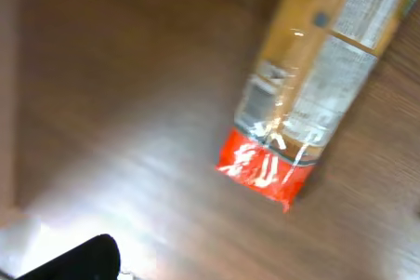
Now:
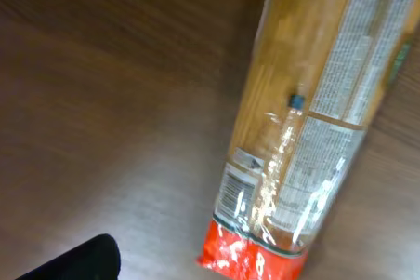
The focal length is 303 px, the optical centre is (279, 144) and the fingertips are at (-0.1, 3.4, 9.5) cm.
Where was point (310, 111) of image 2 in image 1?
[331, 30]
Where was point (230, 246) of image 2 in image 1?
[244, 150]
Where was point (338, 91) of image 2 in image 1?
[357, 14]
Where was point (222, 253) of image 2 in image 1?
[235, 157]
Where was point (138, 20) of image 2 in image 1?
out of view
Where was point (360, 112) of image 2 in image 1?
[374, 37]
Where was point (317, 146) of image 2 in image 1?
[333, 63]
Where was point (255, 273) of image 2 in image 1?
[261, 177]
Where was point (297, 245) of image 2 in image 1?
[304, 155]
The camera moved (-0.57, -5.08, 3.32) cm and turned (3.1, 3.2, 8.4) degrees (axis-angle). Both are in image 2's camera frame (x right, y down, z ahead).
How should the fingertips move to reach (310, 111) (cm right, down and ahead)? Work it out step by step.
Same point in image 1: (331, 30)
Lens distortion: small
Without the rotation = (331, 30) rotated by (-3.1, -3.2, -8.4) degrees = (297, 44)
Parallax in y = 44 - 111 = -67 px
Pixels from centre = 44 - 144 = -100 px
Depth = (focal length · move down - pixels from centre · move ahead) / parallax = (303 · (-5.08) - (-100) · 3.32) / (-67) = (-1539.24 - (-332)) / (-67) = -1207.24 / (-67) = 18.0 cm
Right of the camera = (x - centre x) · depth / focal length = (310 - 279) · 18.0 / 303 = 1.8 cm
Down from the camera = (y - centre y) · depth / focal length = (111 - 144) · 18.0 / 303 = -2.0 cm
Offset = (right, down, depth) - fingertips = (1.8, -2.0, 18.0) - (-0.1, 3.4, 9.5) = (1.9, -5.4, 8.5) cm
Would closing now pinch that exact spot? no
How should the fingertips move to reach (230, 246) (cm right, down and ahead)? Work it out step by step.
Same point in image 1: (244, 150)
Lens distortion: small
Without the rotation = (244, 150) rotated by (-3.1, -3.2, -8.4) degrees = (229, 173)
Parallax in y = 173 - 246 = -73 px
Pixels from centre = 173 - 144 = 29 px
Depth = (focal length · move down - pixels from centre · move ahead) / parallax = (303 · (-5.08) - 29 · 3.32) / (-73) = (-1539.24 - 96.28) / (-73) = -1635.52 / (-73) = 22.4 cm
Right of the camera = (x - centre x) · depth / focal length = (230 - 279) · 22.4 / 303 = -3.6 cm
Down from the camera = (y - centre y) · depth / focal length = (246 - 144) · 22.4 / 303 = 7.5 cm
Offset = (right, down, depth) - fingertips = (-3.6, 7.5, 22.4) - (-0.1, 3.4, 9.5) = (-3.5, 4.1, 12.9) cm
Would closing now pinch that exact spot? no
